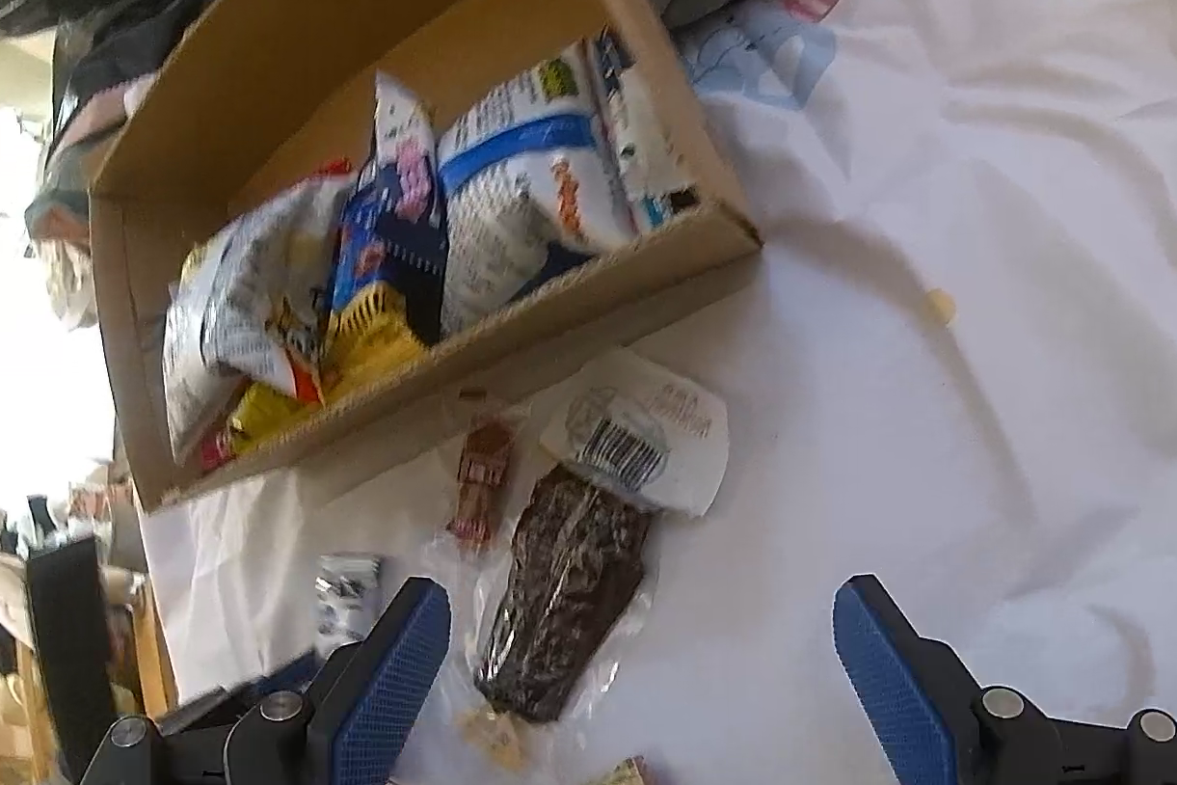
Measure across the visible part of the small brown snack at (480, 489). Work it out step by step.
True size ≈ 5.1 cm
Edges: (470, 549), (493, 419)
Size in the image = √((493 - 470)² + (549 - 419)²) = 132 px
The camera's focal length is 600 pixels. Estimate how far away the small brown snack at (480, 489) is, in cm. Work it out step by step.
Distance from the camera = focal length · true size / size in the image = 600 · 5.1 / 132 = 23.2 cm
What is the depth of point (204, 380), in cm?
15.5
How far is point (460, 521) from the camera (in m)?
0.22
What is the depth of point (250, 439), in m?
0.23
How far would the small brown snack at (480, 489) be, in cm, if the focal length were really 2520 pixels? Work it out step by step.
Distance from the camera = focal length · true size / size in the image = 2520 · 5.1 / 132 = 97.4 cm
